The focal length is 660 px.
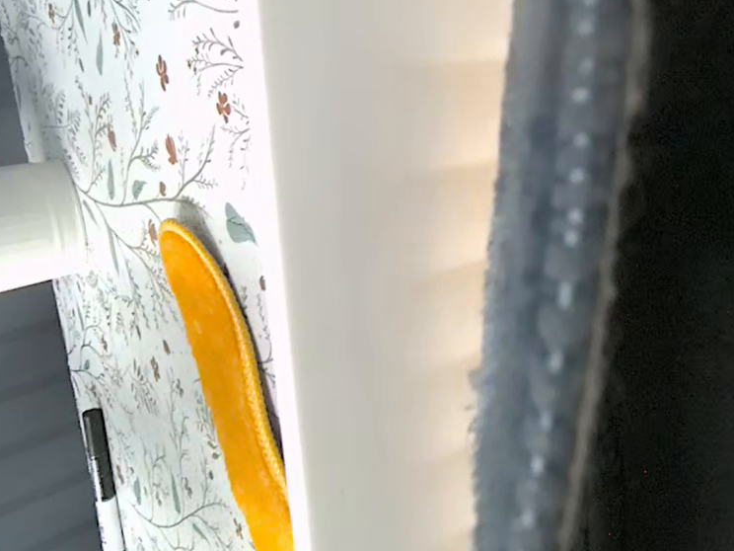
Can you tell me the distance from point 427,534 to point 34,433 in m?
0.770

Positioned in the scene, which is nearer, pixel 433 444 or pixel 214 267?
pixel 433 444

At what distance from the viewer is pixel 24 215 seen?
22.73 inches

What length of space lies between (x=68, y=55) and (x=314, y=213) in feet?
1.493

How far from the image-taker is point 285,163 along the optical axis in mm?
132

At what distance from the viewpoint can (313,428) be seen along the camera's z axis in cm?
14.9

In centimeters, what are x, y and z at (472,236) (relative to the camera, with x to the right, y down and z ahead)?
(2.5, -0.9, 15.5)

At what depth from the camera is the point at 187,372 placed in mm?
459

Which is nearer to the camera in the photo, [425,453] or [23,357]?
[425,453]

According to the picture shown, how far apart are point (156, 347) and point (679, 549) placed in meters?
0.422

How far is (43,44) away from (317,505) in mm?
529

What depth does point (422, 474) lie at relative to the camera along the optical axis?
16.5cm

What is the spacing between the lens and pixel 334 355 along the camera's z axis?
0.147 metres

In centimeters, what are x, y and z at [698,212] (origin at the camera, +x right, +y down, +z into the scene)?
(5.8, -1.0, 10.6)

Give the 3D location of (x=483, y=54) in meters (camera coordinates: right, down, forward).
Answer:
(0.026, -0.046, 0.143)

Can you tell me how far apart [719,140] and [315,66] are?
0.075m

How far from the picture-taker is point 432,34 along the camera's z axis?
0.447ft

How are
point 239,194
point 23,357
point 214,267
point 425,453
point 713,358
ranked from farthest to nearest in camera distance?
point 23,357 > point 214,267 > point 239,194 > point 425,453 > point 713,358

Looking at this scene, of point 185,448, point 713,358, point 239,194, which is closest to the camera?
point 713,358

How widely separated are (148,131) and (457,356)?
312 mm

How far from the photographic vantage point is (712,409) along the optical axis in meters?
0.111

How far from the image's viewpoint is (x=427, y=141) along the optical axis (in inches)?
5.64

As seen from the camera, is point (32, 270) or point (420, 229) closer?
point (420, 229)
